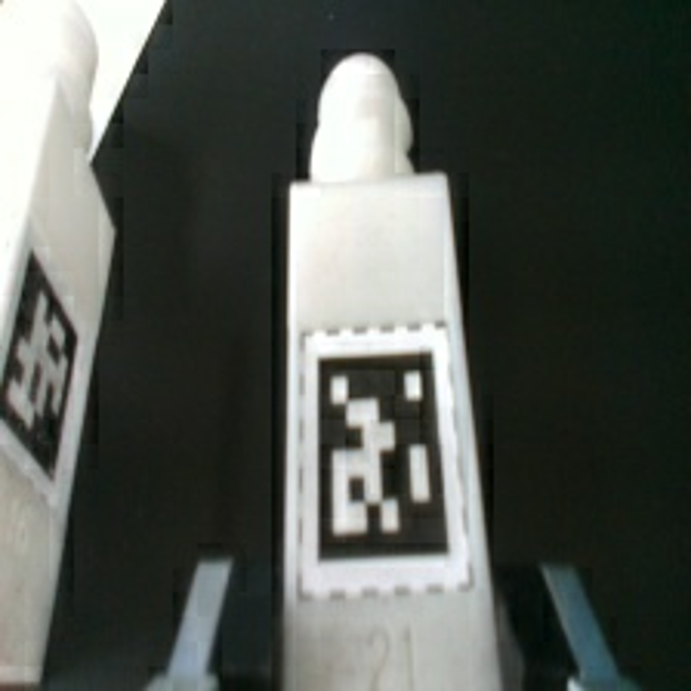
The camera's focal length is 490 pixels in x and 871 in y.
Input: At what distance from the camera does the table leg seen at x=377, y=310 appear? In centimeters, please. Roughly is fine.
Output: Looks like 9cm.
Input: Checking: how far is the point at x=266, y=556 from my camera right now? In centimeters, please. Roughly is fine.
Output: About 10cm from the camera.
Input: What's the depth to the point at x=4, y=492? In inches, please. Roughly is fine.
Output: 3in.
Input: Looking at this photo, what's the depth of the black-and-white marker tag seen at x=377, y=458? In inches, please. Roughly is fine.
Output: The depth is 3in.
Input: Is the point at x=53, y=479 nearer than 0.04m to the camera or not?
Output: No.
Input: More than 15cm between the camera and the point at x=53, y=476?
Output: No.
